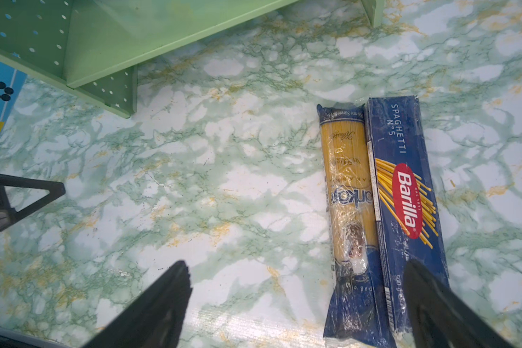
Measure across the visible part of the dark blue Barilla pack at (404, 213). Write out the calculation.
Real size ≈ 7.4 cm
Endpoints: (375, 217), (437, 209)
Apparent size = √((437 − 375)² + (217 − 209)²) = 63 px
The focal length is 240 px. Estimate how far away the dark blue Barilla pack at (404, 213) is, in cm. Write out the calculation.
Depth = focal length × real size ÷ apparent size = 240 × 7.4 ÷ 63 = 28.2 cm
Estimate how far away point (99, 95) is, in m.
0.417
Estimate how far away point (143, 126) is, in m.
0.452
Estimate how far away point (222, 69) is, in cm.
45.9
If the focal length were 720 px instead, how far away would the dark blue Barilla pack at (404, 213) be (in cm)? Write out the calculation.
Depth = focal length × real size ÷ apparent size = 720 × 7.4 ÷ 63 = 84.6 cm
